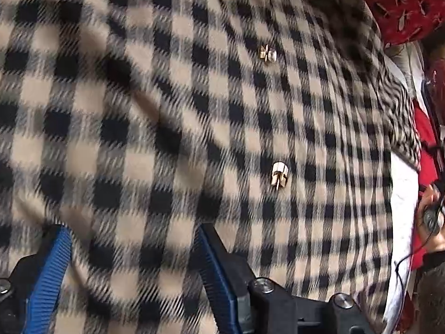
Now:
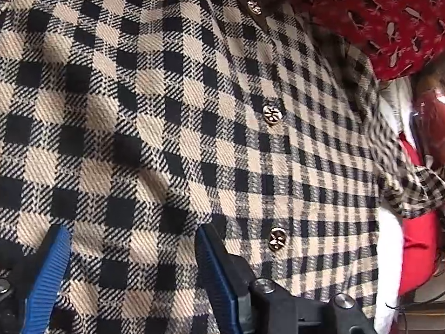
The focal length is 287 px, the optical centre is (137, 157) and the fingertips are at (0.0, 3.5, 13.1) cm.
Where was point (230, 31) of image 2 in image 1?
out of view
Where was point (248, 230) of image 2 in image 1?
[246, 163]
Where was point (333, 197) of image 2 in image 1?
[340, 144]
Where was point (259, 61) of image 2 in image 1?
[251, 5]
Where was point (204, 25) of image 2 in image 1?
out of view
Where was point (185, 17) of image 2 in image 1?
out of view
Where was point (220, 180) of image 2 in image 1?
[213, 113]
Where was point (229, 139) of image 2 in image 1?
[222, 75]
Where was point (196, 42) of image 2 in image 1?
out of view
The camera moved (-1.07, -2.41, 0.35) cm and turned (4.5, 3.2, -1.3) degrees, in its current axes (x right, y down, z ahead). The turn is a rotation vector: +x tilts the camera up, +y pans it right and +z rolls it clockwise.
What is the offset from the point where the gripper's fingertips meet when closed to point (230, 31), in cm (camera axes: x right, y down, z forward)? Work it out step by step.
Match in image 1: out of view, so can't triangulate
Estimated depth ≈ 17.6 cm
Right of the camera ≈ 6.4 cm
Down from the camera ≈ -8.7 cm
Offset = (right, down, depth) − fingertips = (6.4, -8.7, 17.6) − (0.0, 3.5, 13.1) = (6.4, -12.2, 4.5) cm
If I closed now, would that point be between the fingertips? no
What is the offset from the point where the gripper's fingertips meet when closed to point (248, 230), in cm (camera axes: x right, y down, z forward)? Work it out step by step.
Match in image 1: (246, 163)
Lens distortion: too large to triangulate
Estimated depth ≈ 14.4 cm
Right of the camera ≈ 6.1 cm
Down from the camera ≈ 3.9 cm
Offset = (right, down, depth) − fingertips = (6.1, 3.9, 14.4) − (0.0, 3.5, 13.1) = (6.1, 0.4, 1.3) cm
If I closed now, would that point be between the fingertips? no
